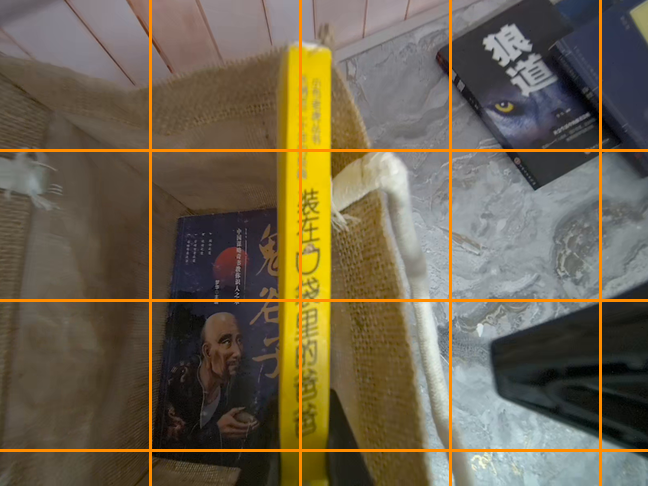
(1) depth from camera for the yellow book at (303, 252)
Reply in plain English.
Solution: Roughly 6.1 centimeters from the viewpoint.
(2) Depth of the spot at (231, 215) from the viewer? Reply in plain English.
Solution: Looks like 26.7 centimeters.
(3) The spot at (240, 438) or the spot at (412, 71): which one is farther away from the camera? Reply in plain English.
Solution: The farther one is the spot at (412, 71).
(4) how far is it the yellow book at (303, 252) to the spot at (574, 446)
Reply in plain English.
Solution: Approximately 37.7 centimeters.
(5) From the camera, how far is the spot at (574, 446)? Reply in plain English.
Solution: 28.1 centimeters, roughly.
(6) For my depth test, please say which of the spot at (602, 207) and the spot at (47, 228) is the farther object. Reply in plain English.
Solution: The spot at (602, 207), I'd say.
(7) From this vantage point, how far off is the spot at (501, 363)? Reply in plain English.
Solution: Depth: 9.3 centimeters.
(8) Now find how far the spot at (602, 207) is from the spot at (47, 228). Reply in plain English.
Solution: The distance is about 50.5 centimeters.
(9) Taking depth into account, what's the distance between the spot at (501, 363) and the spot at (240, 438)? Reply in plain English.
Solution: Somewhere around 21.6 centimeters.
